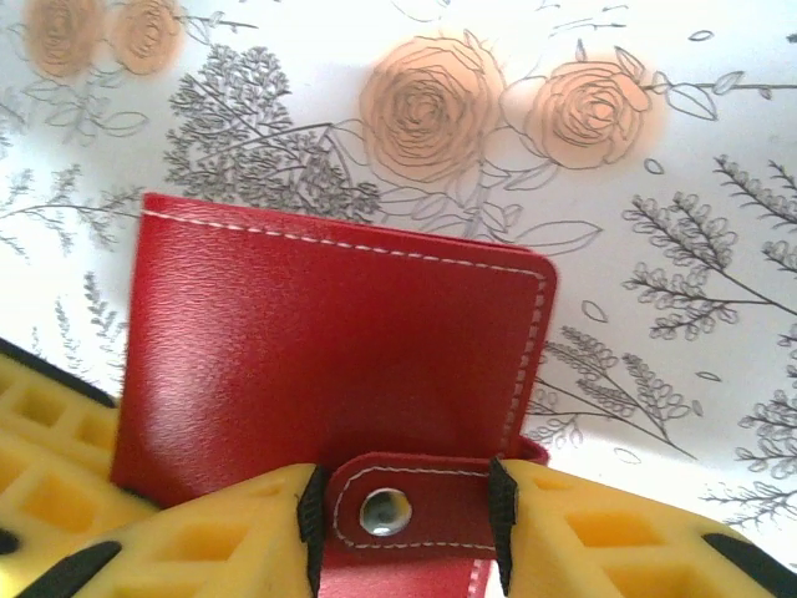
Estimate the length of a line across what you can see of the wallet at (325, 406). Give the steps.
True size ≈ 7.3 cm
Edges: (125, 378), (520, 435)
Apparent size = sqrt((520 - 125)^2 + (435 - 378)^2) = 399 px
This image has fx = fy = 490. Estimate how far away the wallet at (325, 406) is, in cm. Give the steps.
Distance from the camera = focal length * true size / apparent size = 490 * 7.3 / 399 = 9.0 cm
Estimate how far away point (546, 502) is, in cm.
7.1
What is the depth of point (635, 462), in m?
0.12
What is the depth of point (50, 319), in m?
0.19
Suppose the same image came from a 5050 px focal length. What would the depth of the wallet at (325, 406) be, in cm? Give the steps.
Distance from the camera = focal length * true size / apparent size = 5050 * 7.3 / 399 = 92.4 cm
